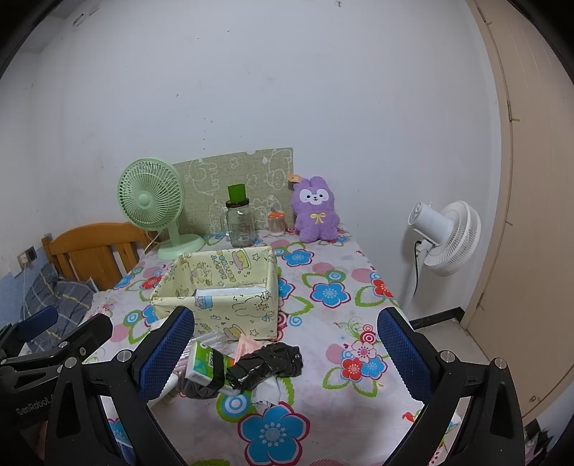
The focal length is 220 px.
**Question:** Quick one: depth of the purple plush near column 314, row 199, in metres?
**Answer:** 0.659 metres

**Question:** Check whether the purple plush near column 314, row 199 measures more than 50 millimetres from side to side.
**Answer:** Yes

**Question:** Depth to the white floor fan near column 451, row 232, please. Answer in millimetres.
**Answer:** 598 millimetres

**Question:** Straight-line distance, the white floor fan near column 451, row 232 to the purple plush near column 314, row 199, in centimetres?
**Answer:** 49.2 centimetres

